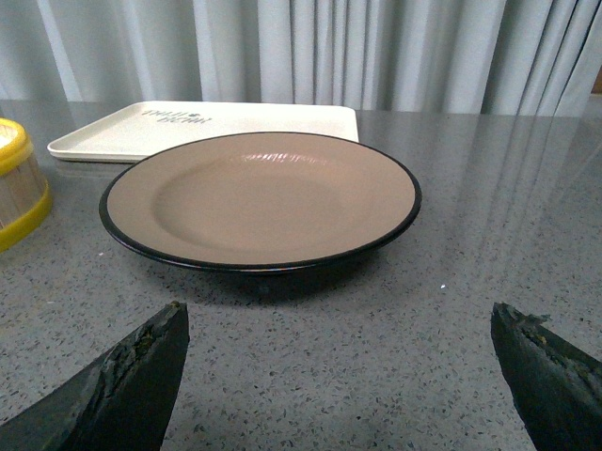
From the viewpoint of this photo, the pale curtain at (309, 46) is 63.9 cm away.
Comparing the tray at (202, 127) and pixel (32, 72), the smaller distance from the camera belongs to the tray at (202, 127).
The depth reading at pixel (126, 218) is 23.5 cm.
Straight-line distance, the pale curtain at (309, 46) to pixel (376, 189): 45.3 cm.
